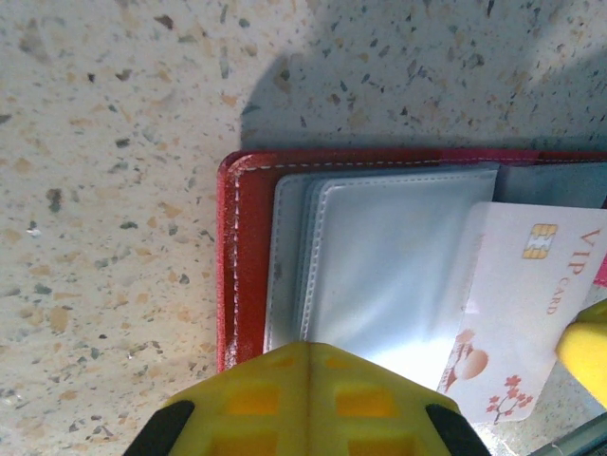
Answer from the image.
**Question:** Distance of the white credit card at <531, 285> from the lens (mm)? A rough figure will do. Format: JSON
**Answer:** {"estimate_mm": 115}

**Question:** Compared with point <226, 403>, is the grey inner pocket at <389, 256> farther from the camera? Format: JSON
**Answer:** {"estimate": true}

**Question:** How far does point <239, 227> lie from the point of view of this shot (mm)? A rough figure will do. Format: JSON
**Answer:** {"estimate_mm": 74}

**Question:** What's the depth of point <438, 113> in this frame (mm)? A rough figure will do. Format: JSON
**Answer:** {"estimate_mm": 95}

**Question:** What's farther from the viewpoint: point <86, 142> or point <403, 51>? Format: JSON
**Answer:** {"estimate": "point <403, 51>"}

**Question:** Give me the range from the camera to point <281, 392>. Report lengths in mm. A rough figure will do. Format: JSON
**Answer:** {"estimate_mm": 67}

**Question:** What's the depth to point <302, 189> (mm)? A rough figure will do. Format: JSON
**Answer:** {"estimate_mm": 76}

